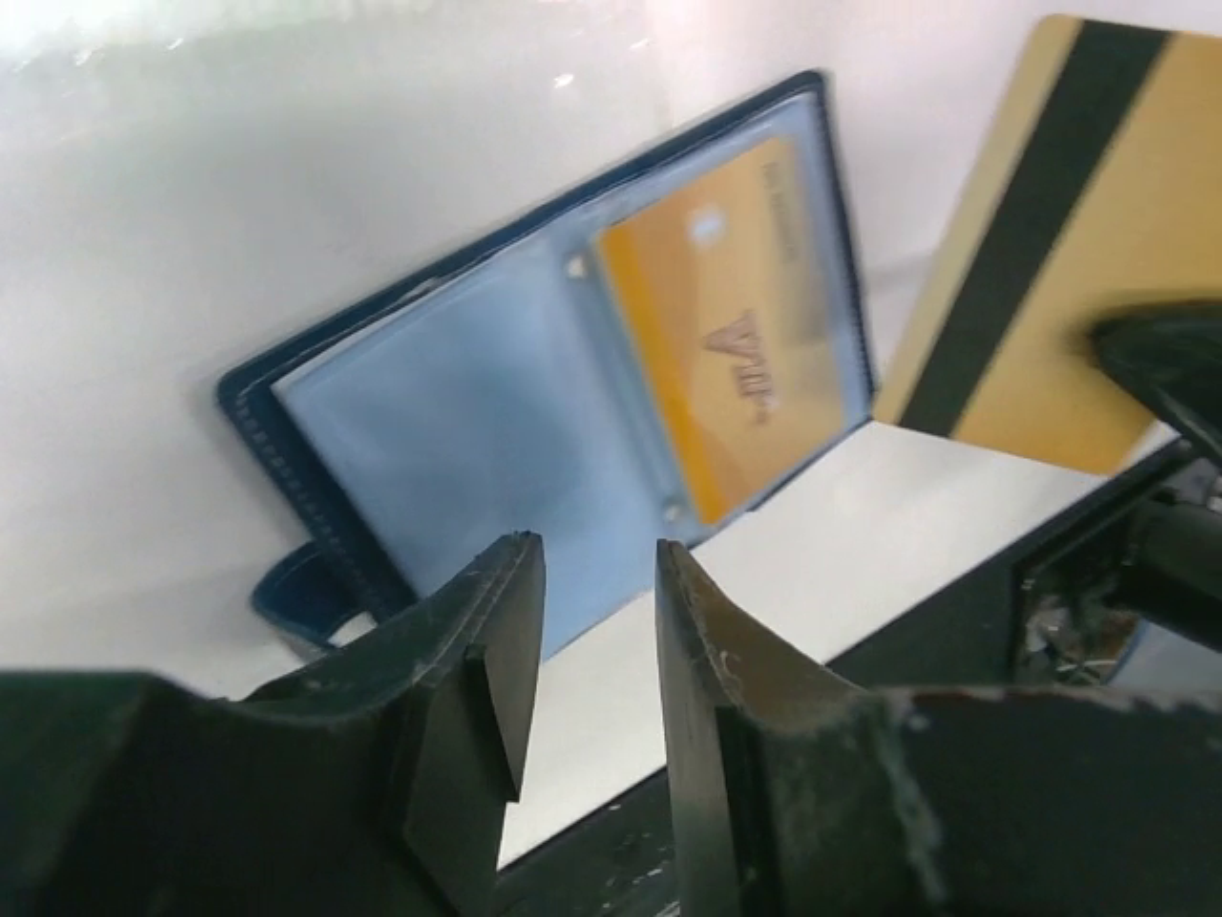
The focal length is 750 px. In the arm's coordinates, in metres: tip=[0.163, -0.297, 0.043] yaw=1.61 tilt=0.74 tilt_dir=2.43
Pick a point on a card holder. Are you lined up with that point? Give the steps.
Card holder: at (478, 402)
Spot straight below the gripper: (534, 496)
Gap right in the image ≈ -0.012 m
Gap up in the image ≈ 0.024 m
Image right, in the arm's axes = (cos(yaw), sin(yaw)) = (cos(1.61), sin(1.61)) = (-0.039, 0.999)
Image up, in the arm's axes = (-sin(yaw), cos(yaw)) = (-0.999, -0.039)
Move = gap right × image right + gap up × image up = -0.012 × (-0.039, 0.999) + 0.024 × (-0.999, -0.039) = (-0.024, -0.013) m
Target = tip + move = (0.163, -0.297) + (-0.024, -0.013) = (0.139, -0.310) m
Distance to move = √((-0.024)² + (-0.013)²) = 0.027 m
Lined up (within 0.02 m)? 0.027 ≥ 0.02, so no
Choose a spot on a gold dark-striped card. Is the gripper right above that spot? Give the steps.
Gold dark-striped card: at (1089, 214)
Spot straight below the gripper: (534, 496)
Gap right in the image ≈ 0.071 m
Gap up in the image ≈ 0.063 m
Image right, in the arm's axes = (cos(yaw), sin(yaw)) = (cos(1.61), sin(1.61)) = (-0.039, 0.999)
Image up, in the arm's axes = (-sin(yaw), cos(yaw)) = (-0.999, -0.039)
Move = gap right × image right + gap up × image up = 0.071 × (-0.039, 0.999) + 0.063 × (-0.999, -0.039) = (-0.066, 0.068) m
Target = tip + move = (0.163, -0.297) + (-0.066, 0.068) = (0.097, -0.229) m
Distance to move = √((-0.066)² + 0.068²) = 0.095 m
Lined up (within 0.02 m)? 0.095 ≥ 0.02, so no
